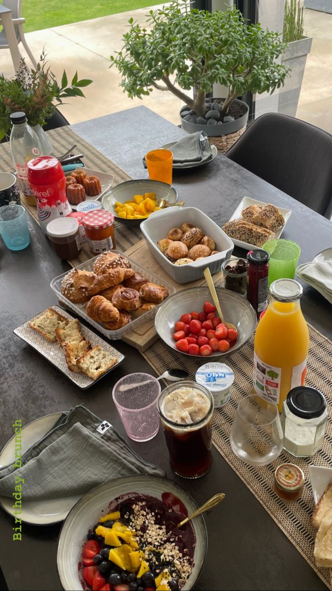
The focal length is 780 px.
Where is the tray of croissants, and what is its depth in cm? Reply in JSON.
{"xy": [111, 292], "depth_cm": 148.7}
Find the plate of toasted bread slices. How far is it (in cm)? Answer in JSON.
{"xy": [70, 345], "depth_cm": 141.1}
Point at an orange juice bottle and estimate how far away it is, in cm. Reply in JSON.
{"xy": [281, 344], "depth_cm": 120.2}
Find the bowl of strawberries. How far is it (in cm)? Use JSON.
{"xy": [204, 322], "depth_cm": 141.6}
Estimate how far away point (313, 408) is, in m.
1.158
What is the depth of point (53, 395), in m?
1.360
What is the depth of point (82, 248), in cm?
171.3
